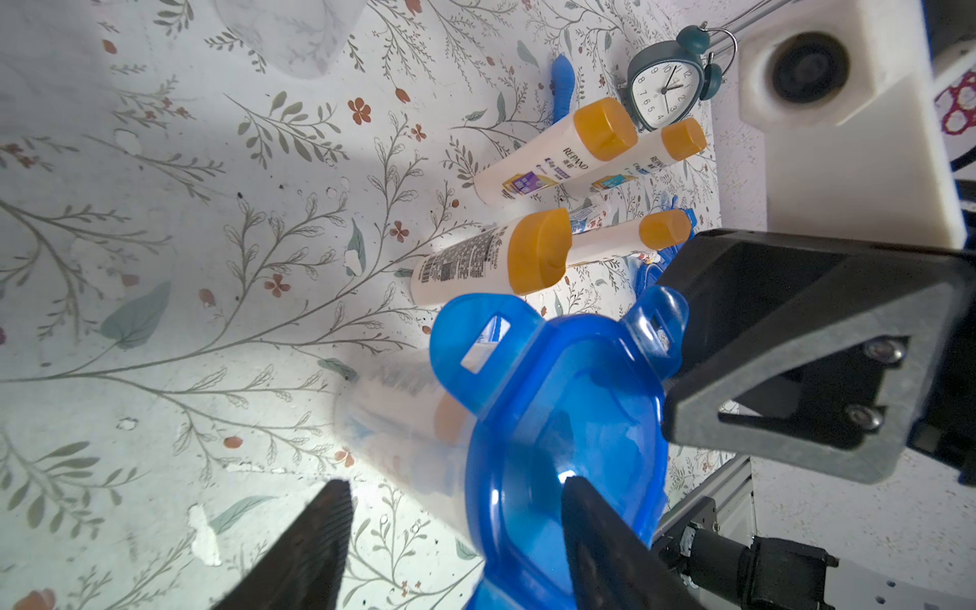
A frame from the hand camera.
**Question:** Along its longest axis, how long is the white orange-capped bottle near (x=591, y=136), in cm?
**Answer:** Approximately 11.5 cm

**Question:** Camera-to-teal alarm clock near (x=669, y=74) range, in cm?
**Answer:** Approximately 41.3 cm

